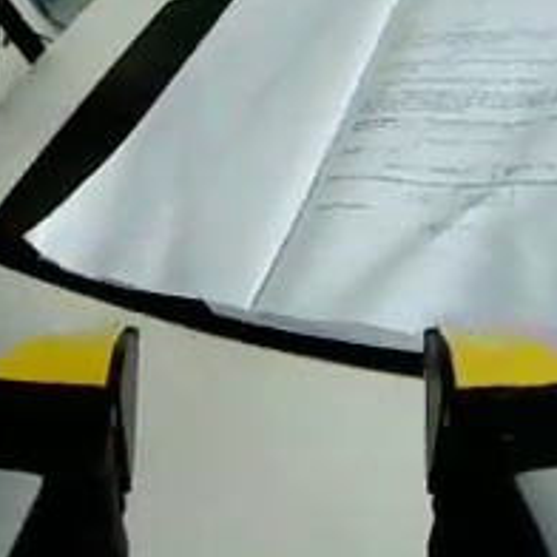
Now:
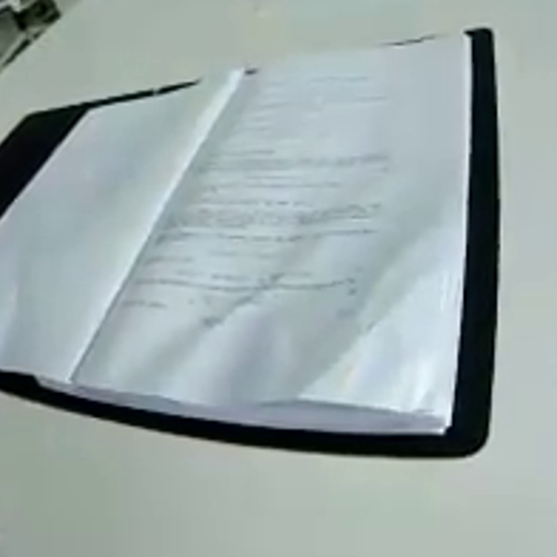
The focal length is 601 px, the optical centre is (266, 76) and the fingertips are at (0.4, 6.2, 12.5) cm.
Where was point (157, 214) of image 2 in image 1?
[348, 99]
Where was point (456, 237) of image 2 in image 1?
out of view
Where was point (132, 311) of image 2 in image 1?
[328, 215]
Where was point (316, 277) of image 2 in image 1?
out of view
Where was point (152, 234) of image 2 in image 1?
[344, 122]
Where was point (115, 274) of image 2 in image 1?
[301, 172]
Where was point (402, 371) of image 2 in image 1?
out of view
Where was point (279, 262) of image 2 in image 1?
[513, 152]
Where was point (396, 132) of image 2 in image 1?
out of view
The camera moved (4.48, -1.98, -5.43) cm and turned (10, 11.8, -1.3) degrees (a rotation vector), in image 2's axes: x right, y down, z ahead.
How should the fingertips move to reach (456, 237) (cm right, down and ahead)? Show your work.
Match in image 1: out of view, so can't triangulate
Estimated depth ≈ 26.6 cm
Right of the camera ≈ 8.9 cm
Down from the camera ≈ 7.6 cm
From the fingertips = (right, down, depth) − fingertips = (8.9, 7.6, 26.6) − (0.4, 6.2, 12.5) = (8.5, 1.4, 14.1) cm
If I closed now, would that point be between the fingertips? no
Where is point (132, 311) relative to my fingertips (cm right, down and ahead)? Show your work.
Match in image 1: (328, 215)
Lens distortion: too large to triangulate
Estimated depth ≈ 29.5 cm
Right of the camera ≈ -7.1 cm
Down from the camera ≈ 12.4 cm
From the fingertips = (right, down, depth) − fingertips = (-7.1, 12.4, 29.5) − (0.4, 6.2, 12.5) = (-7.5, 6.2, 17.0) cm
If I closed now, would that point be between the fingertips? no
